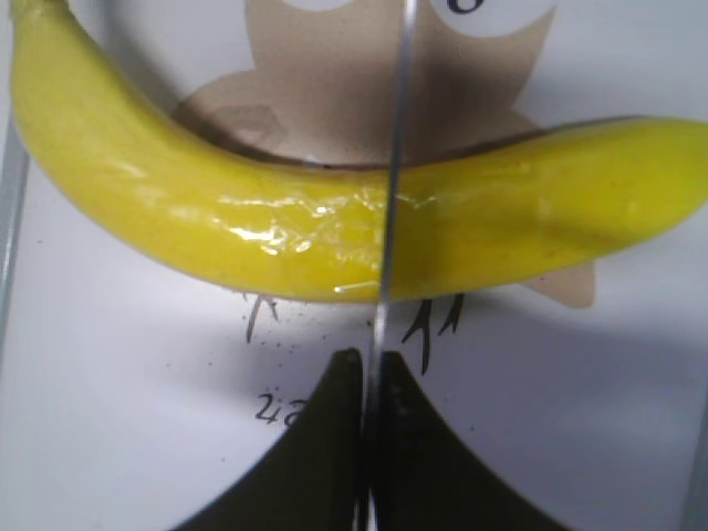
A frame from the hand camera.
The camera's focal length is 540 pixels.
Prompt: what depth is the point at x=378, y=48 at
Response: 6.6 inches

Prompt: Which is closer: the point at x=328, y=80, the banana @ x=221, y=211?
Response: the banana @ x=221, y=211

Prompt: If you measured from the camera, would the point at x=527, y=220 or the point at x=425, y=42 be closer?
Response: the point at x=527, y=220

Prompt: Is the point at x=498, y=47 nearer to the camera than the point at x=436, y=266, or the other way round?
Response: the point at x=436, y=266

Prompt: What's the depth to the point at x=580, y=367?
Response: 6.5 inches

